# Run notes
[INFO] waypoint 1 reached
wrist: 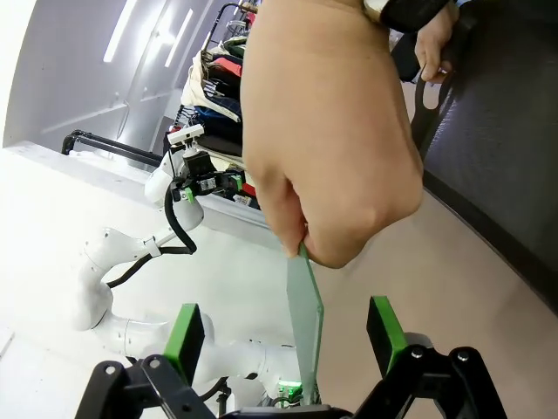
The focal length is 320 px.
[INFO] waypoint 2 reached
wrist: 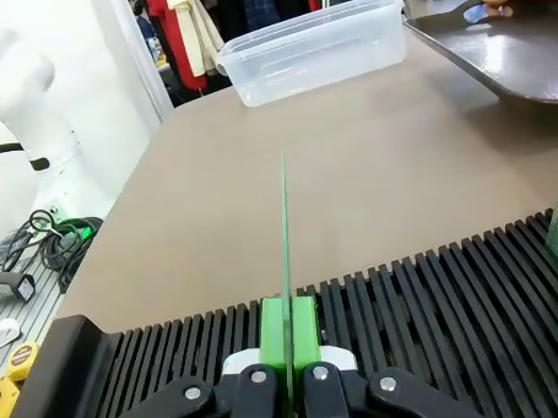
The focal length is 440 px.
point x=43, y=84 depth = 79.7 centimetres
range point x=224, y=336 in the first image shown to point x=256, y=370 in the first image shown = 139.3 centimetres
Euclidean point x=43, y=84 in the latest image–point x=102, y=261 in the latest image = 56.1 centimetres
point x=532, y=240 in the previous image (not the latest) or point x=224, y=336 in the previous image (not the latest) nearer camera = point x=532, y=240 in the previous image (not the latest)
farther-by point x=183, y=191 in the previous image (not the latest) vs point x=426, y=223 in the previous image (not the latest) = 13.6 centimetres
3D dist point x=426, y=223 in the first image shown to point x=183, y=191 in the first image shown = 43.1 centimetres
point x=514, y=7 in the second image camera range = 55.9 centimetres
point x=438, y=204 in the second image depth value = 32.9 centimetres
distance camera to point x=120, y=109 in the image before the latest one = 348.9 centimetres
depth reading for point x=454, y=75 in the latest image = 57.2 centimetres
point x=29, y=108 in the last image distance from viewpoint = 75.8 centimetres
